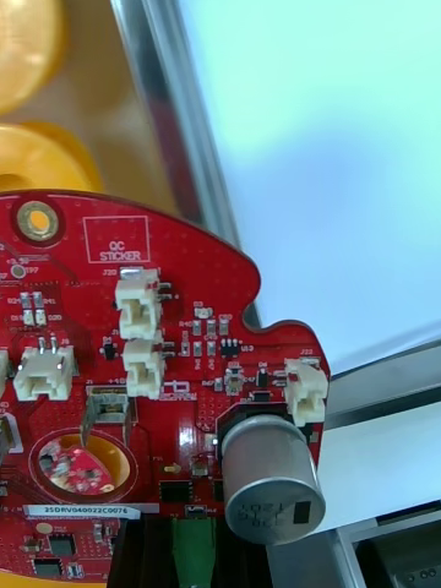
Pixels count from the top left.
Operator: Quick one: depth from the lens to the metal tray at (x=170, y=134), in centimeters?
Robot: It's roughly 18 cm from the lens.
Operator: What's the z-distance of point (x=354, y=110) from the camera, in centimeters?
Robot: I'd say 21 cm.
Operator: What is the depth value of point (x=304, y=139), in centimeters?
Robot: That's 21 cm.
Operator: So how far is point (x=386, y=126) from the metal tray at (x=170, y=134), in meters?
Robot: That's roughly 0.10 m.
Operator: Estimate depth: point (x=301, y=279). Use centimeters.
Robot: The camera is 24 cm from point (x=301, y=279).
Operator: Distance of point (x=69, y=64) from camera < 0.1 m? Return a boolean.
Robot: false
